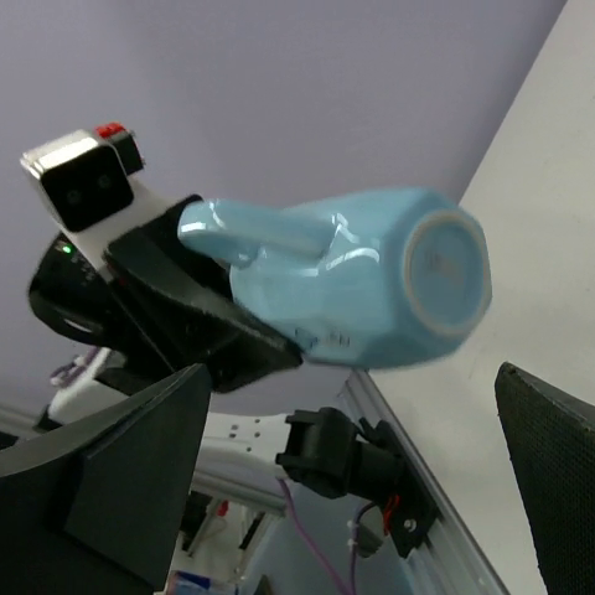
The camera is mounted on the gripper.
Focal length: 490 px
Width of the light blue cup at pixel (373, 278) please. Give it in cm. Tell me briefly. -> Measured across, the light blue cup at pixel (373, 278) comes to 6.2 cm.
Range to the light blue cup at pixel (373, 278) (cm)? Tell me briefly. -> The range from the camera to the light blue cup at pixel (373, 278) is 15.6 cm.
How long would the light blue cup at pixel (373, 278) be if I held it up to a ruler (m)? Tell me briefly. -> The overall length of the light blue cup at pixel (373, 278) works out to 0.104 m.
